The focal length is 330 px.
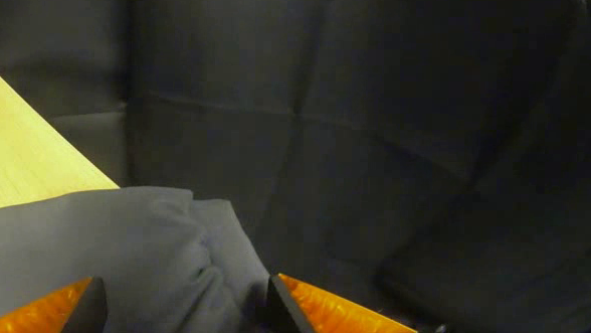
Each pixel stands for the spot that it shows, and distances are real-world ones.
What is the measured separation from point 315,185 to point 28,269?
45.9 cm

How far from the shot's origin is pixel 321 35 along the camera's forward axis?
0.400 metres

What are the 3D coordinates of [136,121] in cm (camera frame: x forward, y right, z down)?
(46.5, -25.2, -8.3)

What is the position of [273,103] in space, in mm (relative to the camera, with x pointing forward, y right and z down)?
(454, -28, -101)

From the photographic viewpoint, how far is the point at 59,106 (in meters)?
0.387

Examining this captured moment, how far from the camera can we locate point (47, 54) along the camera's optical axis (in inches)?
12.79

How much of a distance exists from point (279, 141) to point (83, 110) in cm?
31.8

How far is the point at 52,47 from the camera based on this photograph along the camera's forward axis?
0.325 meters

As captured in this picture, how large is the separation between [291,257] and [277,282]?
0.538 meters

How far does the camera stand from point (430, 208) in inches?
23.13

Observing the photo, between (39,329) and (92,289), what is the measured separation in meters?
0.040

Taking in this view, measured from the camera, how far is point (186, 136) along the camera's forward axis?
47.5 centimetres

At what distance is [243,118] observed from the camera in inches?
18.27

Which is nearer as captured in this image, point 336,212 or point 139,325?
point 139,325

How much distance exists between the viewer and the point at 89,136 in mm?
441

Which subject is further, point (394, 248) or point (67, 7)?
point (394, 248)

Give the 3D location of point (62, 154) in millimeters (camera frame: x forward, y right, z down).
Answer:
(216, -190, -9)

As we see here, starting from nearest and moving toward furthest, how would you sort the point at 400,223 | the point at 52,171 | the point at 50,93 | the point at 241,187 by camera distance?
1. the point at 52,171
2. the point at 50,93
3. the point at 241,187
4. the point at 400,223

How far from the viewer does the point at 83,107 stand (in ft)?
1.366

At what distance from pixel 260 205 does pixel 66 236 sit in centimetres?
42.1

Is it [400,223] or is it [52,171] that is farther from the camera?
[400,223]

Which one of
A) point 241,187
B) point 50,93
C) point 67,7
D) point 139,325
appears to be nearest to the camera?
point 139,325

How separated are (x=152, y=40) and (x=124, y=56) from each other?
6.8 centimetres
